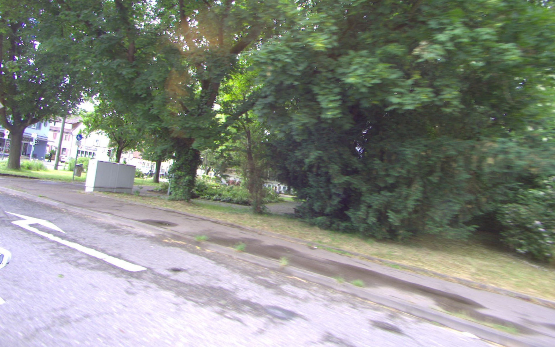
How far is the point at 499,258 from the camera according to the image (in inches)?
287

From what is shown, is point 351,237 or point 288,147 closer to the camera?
point 351,237

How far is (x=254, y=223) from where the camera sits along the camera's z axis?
349 inches

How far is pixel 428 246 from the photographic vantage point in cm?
820

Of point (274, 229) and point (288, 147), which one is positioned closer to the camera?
point (274, 229)

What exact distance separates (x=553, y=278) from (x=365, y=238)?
4.04 meters

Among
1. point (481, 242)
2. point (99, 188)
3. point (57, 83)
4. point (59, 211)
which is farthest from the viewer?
point (57, 83)

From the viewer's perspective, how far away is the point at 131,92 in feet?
30.3

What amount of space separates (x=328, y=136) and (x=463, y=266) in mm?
4464

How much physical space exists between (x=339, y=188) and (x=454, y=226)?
10.7 ft

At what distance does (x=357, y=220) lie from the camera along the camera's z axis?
7.86 metres

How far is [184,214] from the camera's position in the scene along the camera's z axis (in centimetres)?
900

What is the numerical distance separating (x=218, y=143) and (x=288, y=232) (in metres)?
4.05

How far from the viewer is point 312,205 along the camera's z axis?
10206mm

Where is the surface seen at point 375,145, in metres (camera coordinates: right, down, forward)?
(2.46, -0.88, 7.24)

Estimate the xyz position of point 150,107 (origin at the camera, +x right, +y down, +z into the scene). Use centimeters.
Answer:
(-421, -232, 933)

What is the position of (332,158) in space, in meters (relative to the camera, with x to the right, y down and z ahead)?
(1.47, -0.60, 7.79)

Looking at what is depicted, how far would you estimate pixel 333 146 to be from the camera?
7520 millimetres

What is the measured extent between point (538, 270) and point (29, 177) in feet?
71.6

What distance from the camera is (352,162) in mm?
7323

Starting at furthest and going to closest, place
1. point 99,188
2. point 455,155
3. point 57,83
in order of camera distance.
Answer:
1. point 57,83
2. point 99,188
3. point 455,155

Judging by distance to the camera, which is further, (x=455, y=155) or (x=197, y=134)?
(x=197, y=134)

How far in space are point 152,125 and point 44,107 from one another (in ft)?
40.9
